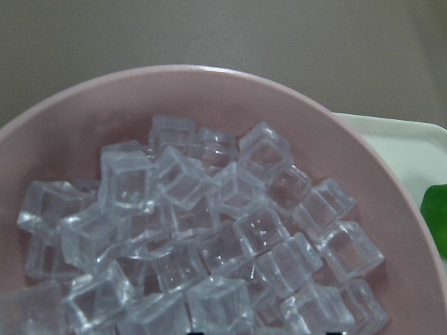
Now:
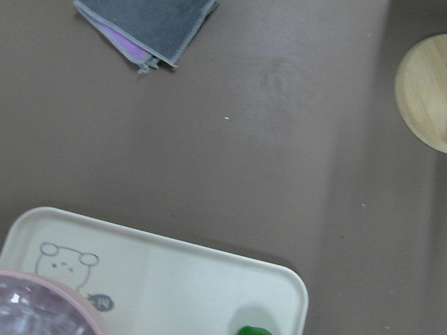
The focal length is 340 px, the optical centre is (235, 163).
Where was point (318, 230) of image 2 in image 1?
[434, 91]
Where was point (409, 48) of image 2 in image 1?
out of view
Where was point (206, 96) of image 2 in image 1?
out of view
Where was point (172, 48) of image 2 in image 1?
out of view
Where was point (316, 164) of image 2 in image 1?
[404, 32]
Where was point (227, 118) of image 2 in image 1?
out of view
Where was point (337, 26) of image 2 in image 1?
out of view
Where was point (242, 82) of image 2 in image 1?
out of view
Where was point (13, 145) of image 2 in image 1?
[58, 32]
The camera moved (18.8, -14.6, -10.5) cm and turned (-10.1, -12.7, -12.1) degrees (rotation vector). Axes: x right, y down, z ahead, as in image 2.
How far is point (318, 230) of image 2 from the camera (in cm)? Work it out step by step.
Match in image 1: (434, 91)
Lens distortion: small
Corrected for the turn = (434, 91) rotated by (10.1, 12.7, 12.1) degrees = (588, 69)
Shift in x = 588 − 318 = 270 px
Pixels from centre = 588 − 235 = 353 px
Depth = (focal length × move right − pixels from centre × move ahead) / shift = (340 × 18.8 − 353 × (-10.5)) / 270 = (6392 − (-3706.5)) / 270 = 10098.5 / 270 = 37.4 cm
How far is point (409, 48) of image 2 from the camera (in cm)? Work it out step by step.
Match in image 1: out of view, so can't triangulate
Depth ≈ 41.9 cm
